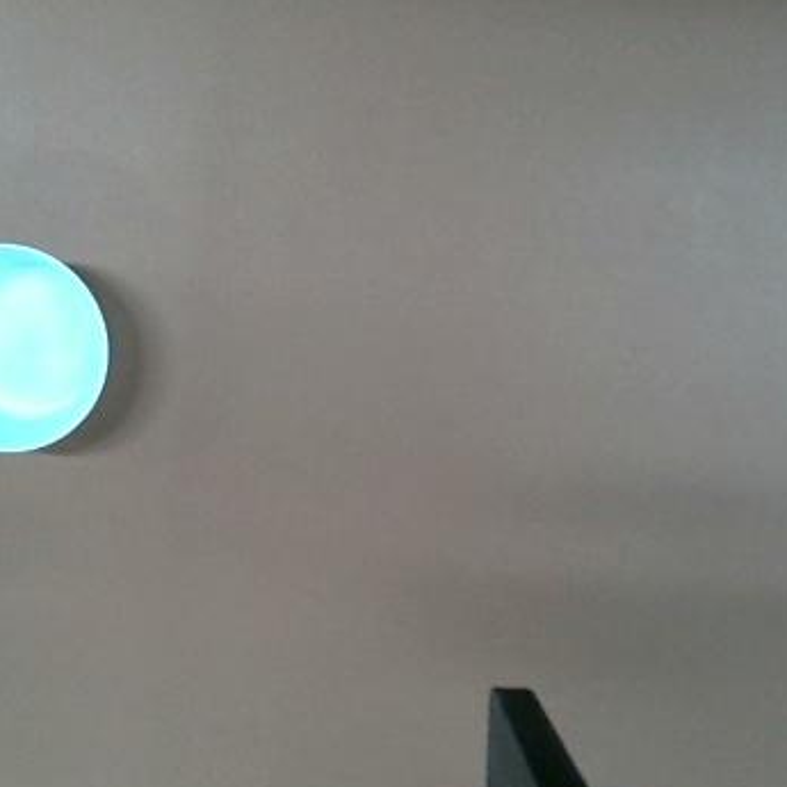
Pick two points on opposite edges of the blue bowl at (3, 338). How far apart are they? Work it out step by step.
Actual span ≈ 12.0 cm
Edges: (5, 245), (5, 450)
Span in the image = 450 − 245 = 205 px
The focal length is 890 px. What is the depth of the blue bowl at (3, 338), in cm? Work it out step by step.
Distance = focal length × actual span ÷ span in the image = 890 × 12.0 ÷ 205 = 52.1 cm
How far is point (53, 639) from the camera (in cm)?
56.7
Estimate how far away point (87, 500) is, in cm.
55.6
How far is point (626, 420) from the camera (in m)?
0.54
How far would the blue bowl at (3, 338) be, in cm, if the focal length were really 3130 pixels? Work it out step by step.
Distance = focal length × actual span ÷ span in the image = 3130 × 12.0 ÷ 205 = 183.2 cm
